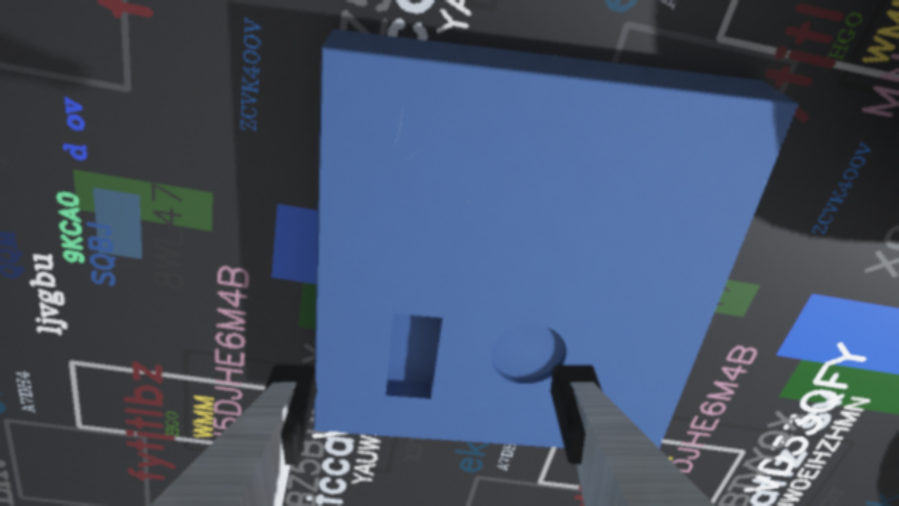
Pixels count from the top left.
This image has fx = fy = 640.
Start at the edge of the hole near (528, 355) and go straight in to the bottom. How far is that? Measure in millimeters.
3 mm

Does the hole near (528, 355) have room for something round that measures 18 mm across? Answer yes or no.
yes

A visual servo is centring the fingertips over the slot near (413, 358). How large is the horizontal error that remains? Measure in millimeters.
62 mm

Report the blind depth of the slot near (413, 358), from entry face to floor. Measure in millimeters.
8 mm

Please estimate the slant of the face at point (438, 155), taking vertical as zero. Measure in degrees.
90°

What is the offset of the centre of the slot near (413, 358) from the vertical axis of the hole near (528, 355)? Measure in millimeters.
41 mm

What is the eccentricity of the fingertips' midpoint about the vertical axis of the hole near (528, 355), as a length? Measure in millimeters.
69 mm

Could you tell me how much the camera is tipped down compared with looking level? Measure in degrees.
59°

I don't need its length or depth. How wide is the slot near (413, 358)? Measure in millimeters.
17 mm

